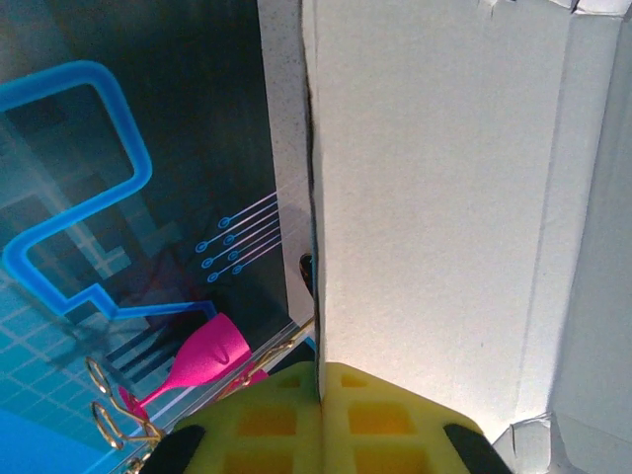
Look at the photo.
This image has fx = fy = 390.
> Distance from pixel (343, 436) to pixel (73, 340)? (Unit: cm) A rough figure will do. Answer in JSON.
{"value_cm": 48}
> Please determine how far apart pixel (415, 437) and pixel (275, 154) are. (Unit: cm) A rough figure will do. Answer in JSON.
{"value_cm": 45}
> Estimate how far from the lens pixel (161, 182) is. (Unit: cm) A rough figure will do. Answer in JSON.
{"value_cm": 40}
> is pixel (275, 154) further away than 30 cm from cam
Answer in JSON.
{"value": true}
> Do you think pixel (17, 213) or pixel (343, 436) is closer to the camera? Answer in JSON.
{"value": "pixel (343, 436)"}
